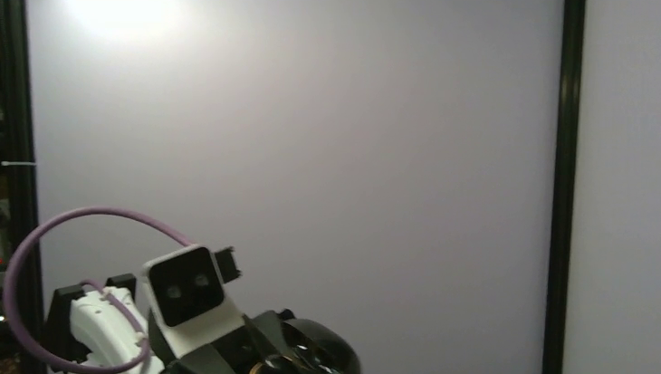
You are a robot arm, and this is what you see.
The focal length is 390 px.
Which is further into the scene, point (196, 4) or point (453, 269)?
Point (453, 269)
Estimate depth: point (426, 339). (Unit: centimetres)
80.8 cm
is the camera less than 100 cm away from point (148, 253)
Yes
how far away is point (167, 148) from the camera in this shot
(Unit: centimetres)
65.1 cm
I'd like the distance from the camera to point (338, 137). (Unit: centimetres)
72.6 cm
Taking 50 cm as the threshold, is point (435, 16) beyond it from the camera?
Yes
